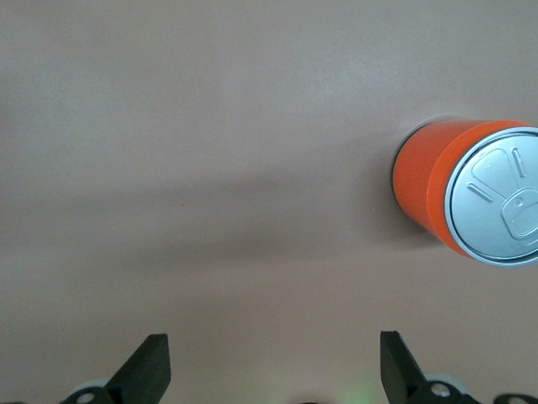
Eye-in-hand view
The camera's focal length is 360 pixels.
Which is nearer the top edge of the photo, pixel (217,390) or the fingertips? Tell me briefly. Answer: The fingertips are nearer the top of the photo than pixel (217,390).
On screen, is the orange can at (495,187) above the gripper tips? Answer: Yes.
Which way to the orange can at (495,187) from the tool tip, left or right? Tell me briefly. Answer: right
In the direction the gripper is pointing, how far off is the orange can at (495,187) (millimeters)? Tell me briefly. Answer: About 242 mm.
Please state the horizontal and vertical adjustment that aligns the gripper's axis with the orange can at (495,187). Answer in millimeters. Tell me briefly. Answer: It's 233 mm right and 54 mm up.
